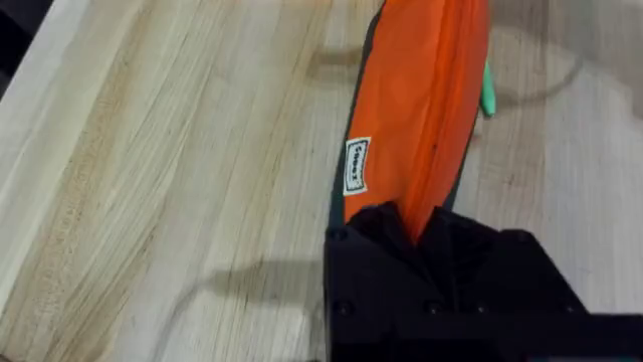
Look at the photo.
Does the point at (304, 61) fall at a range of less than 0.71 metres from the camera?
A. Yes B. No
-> A
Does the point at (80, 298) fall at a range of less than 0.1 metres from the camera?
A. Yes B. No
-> B
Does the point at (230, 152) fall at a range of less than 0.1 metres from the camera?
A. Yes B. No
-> B
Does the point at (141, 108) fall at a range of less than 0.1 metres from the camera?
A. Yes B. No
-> B
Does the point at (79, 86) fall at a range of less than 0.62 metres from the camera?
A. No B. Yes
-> B
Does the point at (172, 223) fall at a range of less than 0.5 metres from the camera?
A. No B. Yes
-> B
